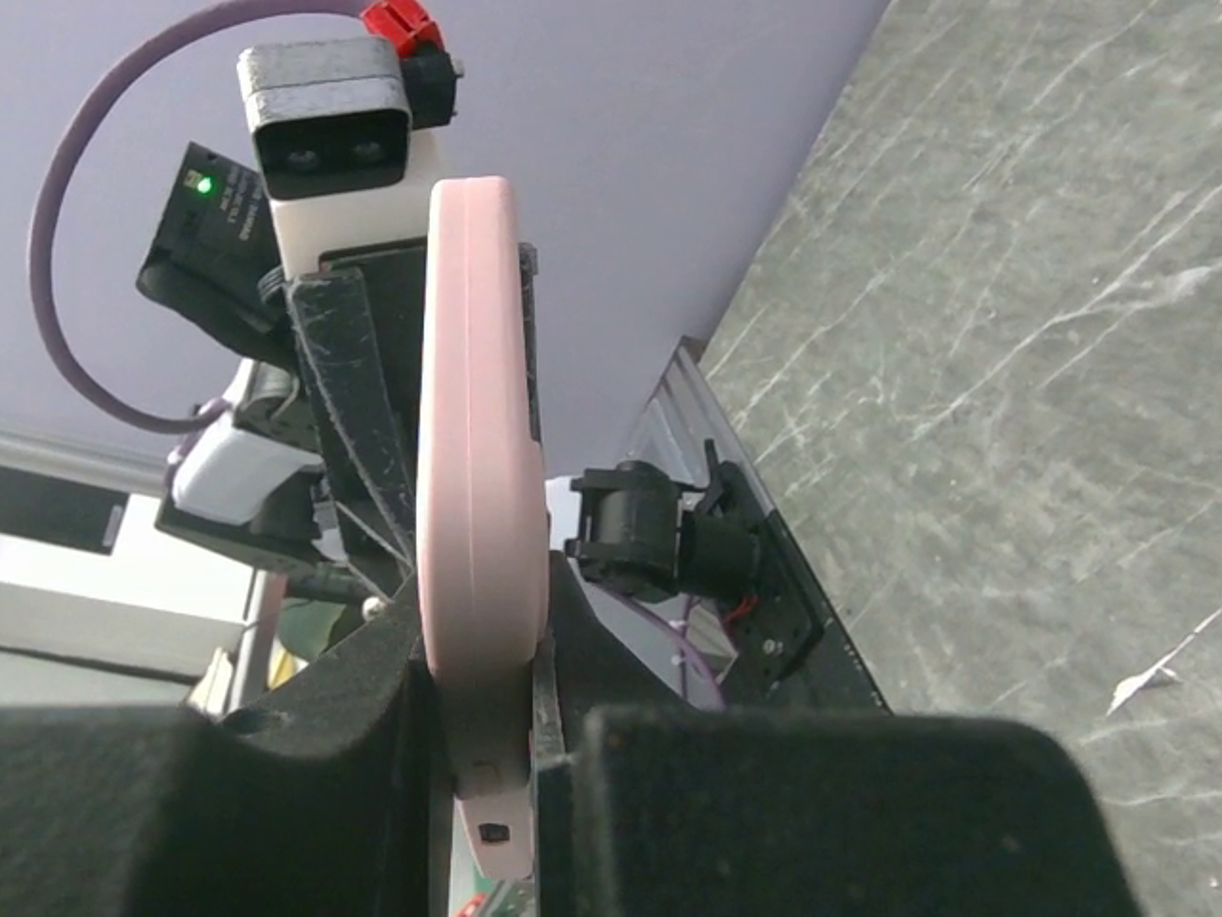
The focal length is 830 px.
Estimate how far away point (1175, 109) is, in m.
0.396
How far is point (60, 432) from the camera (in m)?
0.836
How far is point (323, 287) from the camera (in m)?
0.232
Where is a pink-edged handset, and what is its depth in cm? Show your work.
Position in the image: (482, 488)
Endpoints: (417, 528), (547, 528)
Span in pixels = 547 - 417 = 130 px
Real span ≈ 1.4 cm
Depth = focal length * real span / span in pixels = 830 * 1.4 / 130 = 8.9 cm
